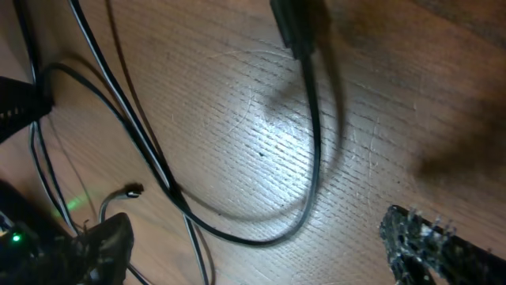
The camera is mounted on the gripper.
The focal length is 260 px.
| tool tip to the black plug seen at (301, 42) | 7.7 centimetres. |
